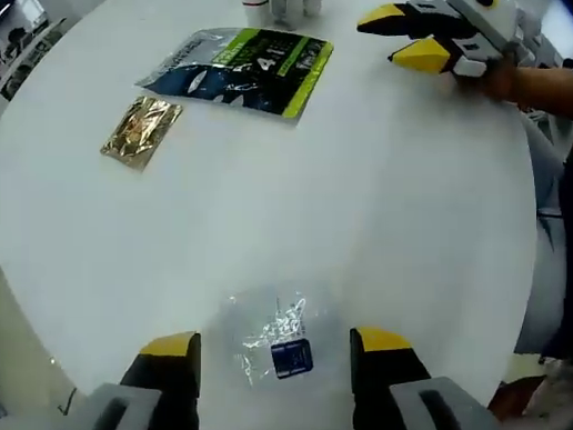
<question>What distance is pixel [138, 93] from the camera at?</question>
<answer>Roughly 16.1 cm</answer>
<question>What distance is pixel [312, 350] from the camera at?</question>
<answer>Roughly 10.7 cm</answer>
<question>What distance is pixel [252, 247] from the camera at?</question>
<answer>Roughly 12.2 cm</answer>
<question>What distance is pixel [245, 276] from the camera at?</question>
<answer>Roughly 11.7 cm</answer>
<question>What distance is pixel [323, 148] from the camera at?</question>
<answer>Roughly 14.0 cm</answer>
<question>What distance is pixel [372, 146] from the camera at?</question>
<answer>Roughly 14.1 cm</answer>
